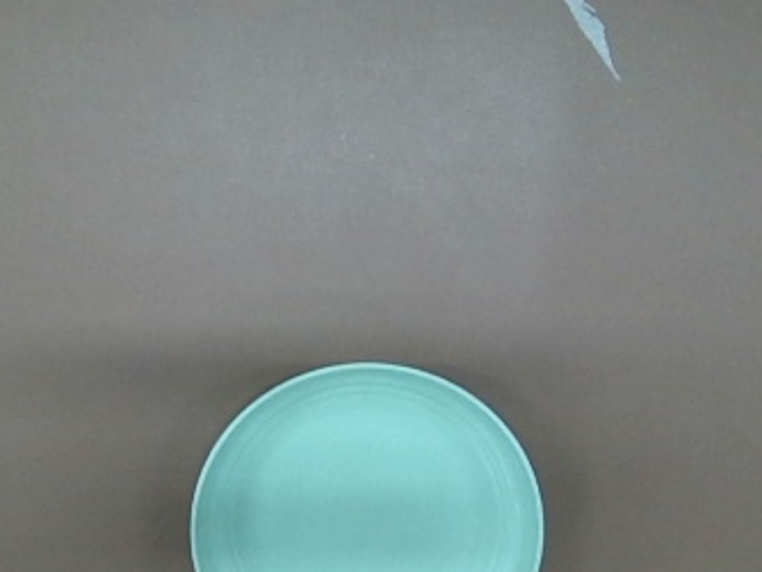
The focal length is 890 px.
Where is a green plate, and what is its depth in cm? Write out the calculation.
Pixel: (368, 511)
Opposite edges: (192, 529), (541, 529)
Apparent size = 541 - 192 = 349 px
Actual size: about 19.9 cm
Depth = focal length * actual size / apparent size = 890 * 19.9 / 349 = 50.7 cm
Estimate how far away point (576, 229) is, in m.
0.492
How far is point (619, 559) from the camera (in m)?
0.528
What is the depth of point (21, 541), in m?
0.535
